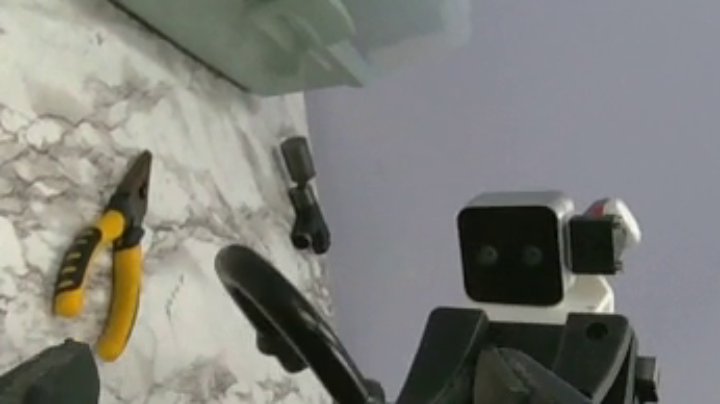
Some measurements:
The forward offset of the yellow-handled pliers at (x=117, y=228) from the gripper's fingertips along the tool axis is 0.231 meters.
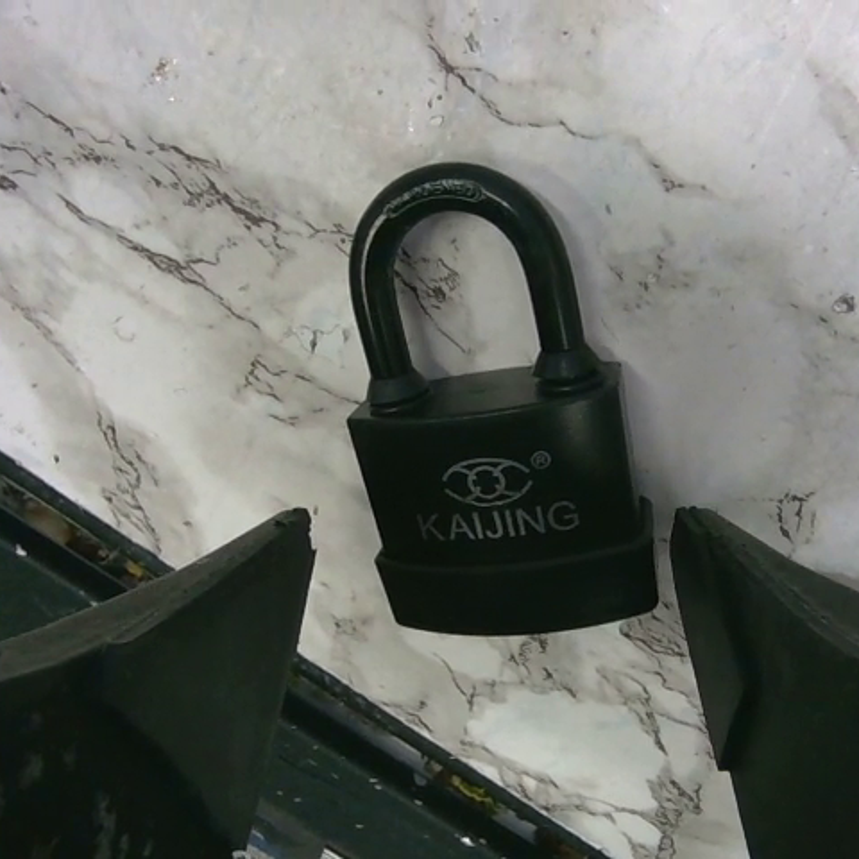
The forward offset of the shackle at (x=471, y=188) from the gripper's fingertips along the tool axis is 0.026 meters.
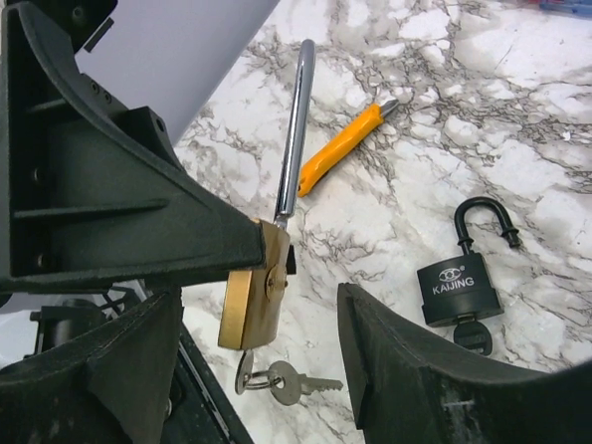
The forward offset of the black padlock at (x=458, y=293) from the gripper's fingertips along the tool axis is 0.082 meters.
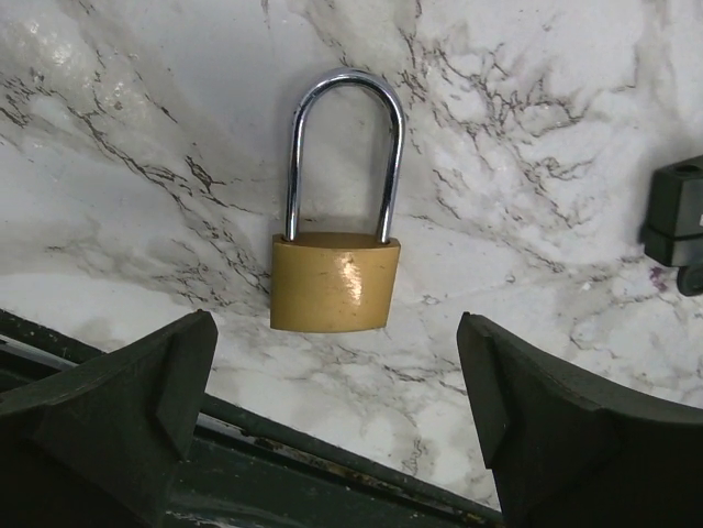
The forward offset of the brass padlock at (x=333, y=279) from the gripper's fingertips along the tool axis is 0.038 meters.
